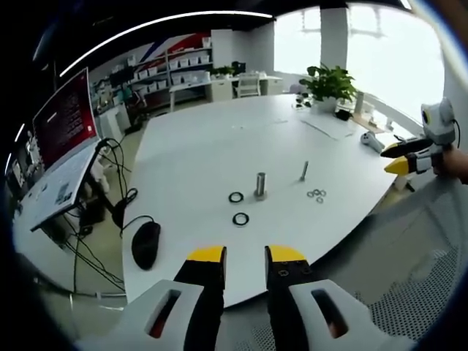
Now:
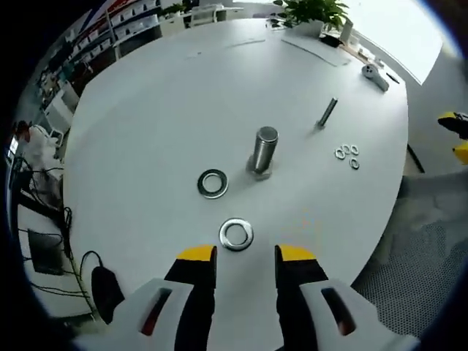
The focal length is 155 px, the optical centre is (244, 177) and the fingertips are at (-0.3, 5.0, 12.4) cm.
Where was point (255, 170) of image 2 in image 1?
[257, 194]
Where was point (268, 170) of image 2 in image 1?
[263, 194]
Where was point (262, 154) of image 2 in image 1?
[260, 185]
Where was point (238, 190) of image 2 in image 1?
[247, 204]
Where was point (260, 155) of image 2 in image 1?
[259, 186]
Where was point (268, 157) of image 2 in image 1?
[262, 186]
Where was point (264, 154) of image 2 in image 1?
[260, 185]
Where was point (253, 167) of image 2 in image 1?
[256, 193]
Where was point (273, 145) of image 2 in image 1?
[263, 178]
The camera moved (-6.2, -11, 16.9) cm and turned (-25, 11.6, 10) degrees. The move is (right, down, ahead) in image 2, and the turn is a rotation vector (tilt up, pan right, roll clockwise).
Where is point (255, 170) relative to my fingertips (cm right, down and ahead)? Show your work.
Same point in image 1: (257, 194)
Lens distortion: small
Without the rotation = (257, 194) rotated by (25, -11.6, -10) degrees = (222, 125)
Shift in y = 125 − 170 = -45 px
Pixels from centre = 125 − 177 = -52 px
Depth = (focal length × move down − pixels from centre × move ahead) / shift = (155 × (-11) − (-52) × 16.9) / (-45) = (-1705 − (-878.8)) / (-45) = -826.2 / (-45) = 18.4 cm
Right of the camera = (x − centre x) × depth / focal length = (255 − 244) × 18.4 / 155 = 1.3 cm
Down from the camera = (y − centre y) × depth / focal length = (170 − 177) × 18.4 / 155 = -0.8 cm
Offset = (right, down, depth) − fingertips = (1.3, -0.8, 18.4) − (-0.3, 5.0, 12.4) = (1.6, -5.8, 6.0) cm
Between the fingers? no
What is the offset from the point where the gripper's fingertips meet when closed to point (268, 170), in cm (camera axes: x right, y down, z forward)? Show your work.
Same point in image 1: (263, 194)
Lens distortion: small
Without the rotation = (263, 194) rotated by (25, -11.6, -10) degrees = (228, 124)
Shift in y = 124 − 170 = -46 px
Pixels from centre = 124 − 177 = -53 px
Depth = (focal length × move down − pixels from centre × move ahead) / shift = (155 × (-11) − (-53) × 16.9) / (-46) = (-1705 − (-895.7)) / (-46) = -809.3 / (-46) = 17.6 cm
Right of the camera = (x − centre x) × depth / focal length = (268 − 244) × 17.6 / 155 = 2.7 cm
Down from the camera = (y − centre y) × depth / focal length = (170 − 177) × 17.6 / 155 = -0.8 cm
Offset = (right, down, depth) − fingertips = (2.7, -0.8, 17.6) − (-0.3, 5.0, 12.4) = (3.0, -5.8, 5.2) cm
Between the fingers? no
